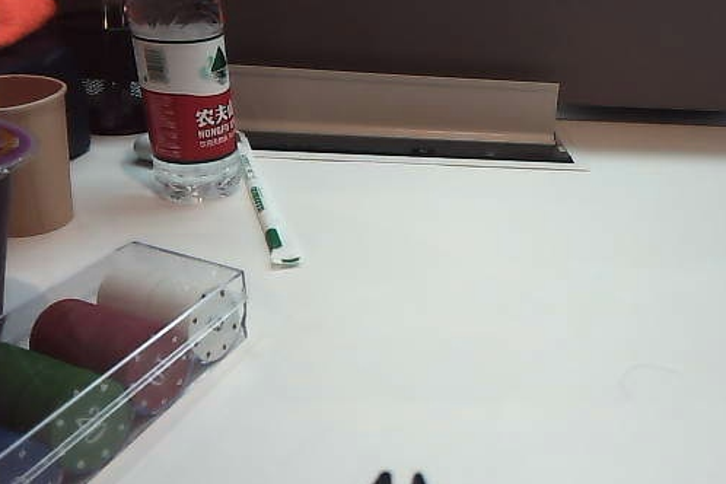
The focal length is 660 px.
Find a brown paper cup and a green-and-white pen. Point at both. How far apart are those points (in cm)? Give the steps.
Brown paper cup: at (31, 204), depth ≈ 44.4 cm
Green-and-white pen: at (286, 254), depth ≈ 44.9 cm
Gap in the image plane ≈ 17.2 cm
Depth gap = 44.9 − 44.4 = 0.5 cm
Distance = √(gap in the image plane² + depth gap²) = √(17.2² + 0.5²) = 17.2 cm
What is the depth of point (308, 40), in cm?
68.0
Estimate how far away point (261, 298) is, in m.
0.410
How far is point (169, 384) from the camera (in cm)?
31.8
